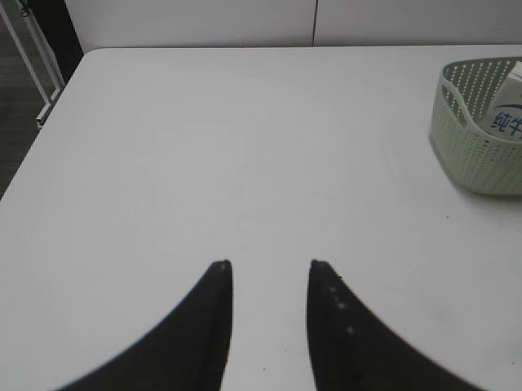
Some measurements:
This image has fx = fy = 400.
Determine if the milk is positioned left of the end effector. no
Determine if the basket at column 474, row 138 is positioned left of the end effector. no
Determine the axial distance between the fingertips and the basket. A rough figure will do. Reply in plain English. The along-axis distance from the fingertips to the basket works out to 27 centimetres.
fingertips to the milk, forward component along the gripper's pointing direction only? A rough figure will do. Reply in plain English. Along the tool axis, the milk sits beyond the tool tip by 32 centimetres.
